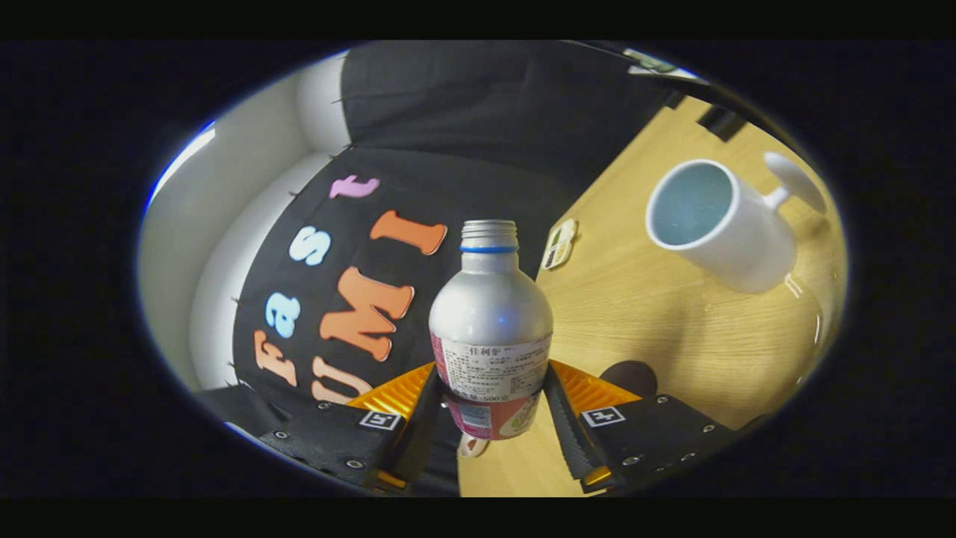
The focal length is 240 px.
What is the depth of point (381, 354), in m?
0.83
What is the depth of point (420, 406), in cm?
9.0
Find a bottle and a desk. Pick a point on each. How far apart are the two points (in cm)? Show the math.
Bottle: at (490, 329), depth ≈ 9.8 cm
Desk: at (657, 337), depth ≈ 18.9 cm
Gap across the image ≈ 17.3 cm
Depth gap = 18.9 − 9.8 = 9.1 cm
Straight-line distance = √(gap across the image² + depth gap²) = √(17.3² + 9.1²) = 19.5 cm
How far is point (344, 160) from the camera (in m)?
1.03
